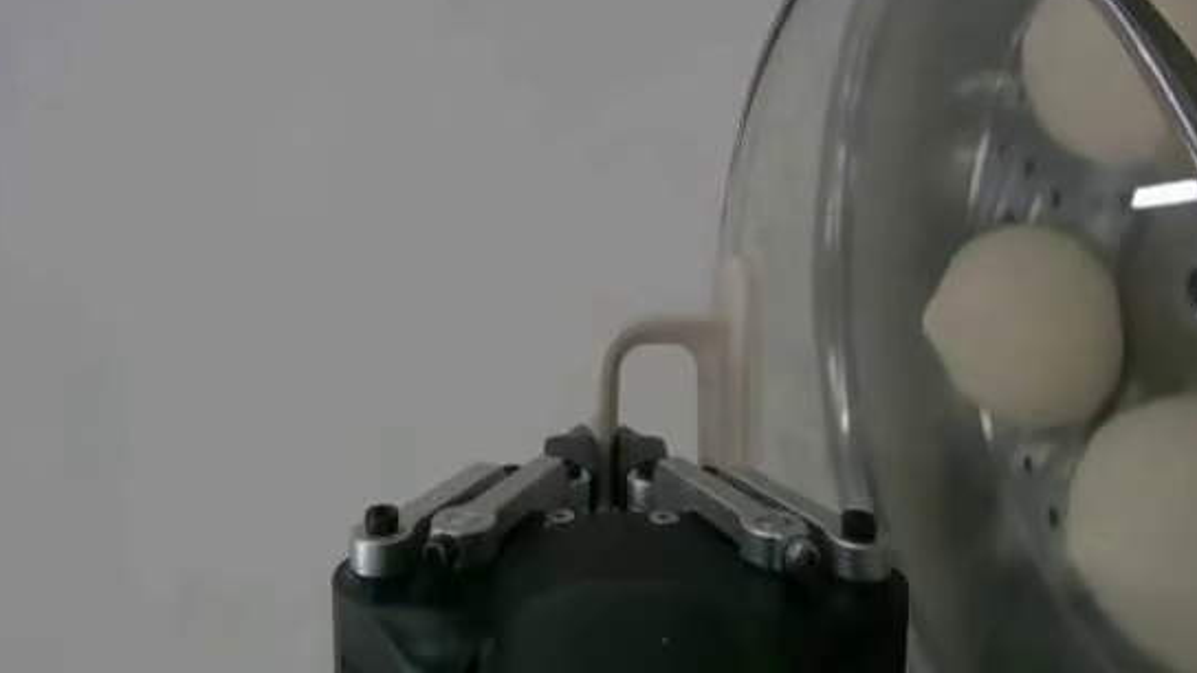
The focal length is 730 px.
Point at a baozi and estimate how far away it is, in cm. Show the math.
Pixel: (1024, 326)
Endpoints: (986, 410), (1080, 238)
Apparent span = sqrt((1080 - 986)^2 + (410 - 238)^2) = 196 px
Real span ≈ 6.5 cm
Depth = focal length * real span / apparent span = 730 * 6.5 / 196 = 24.2 cm
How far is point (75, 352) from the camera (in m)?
0.489
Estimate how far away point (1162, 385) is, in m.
0.218
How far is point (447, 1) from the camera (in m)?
0.499
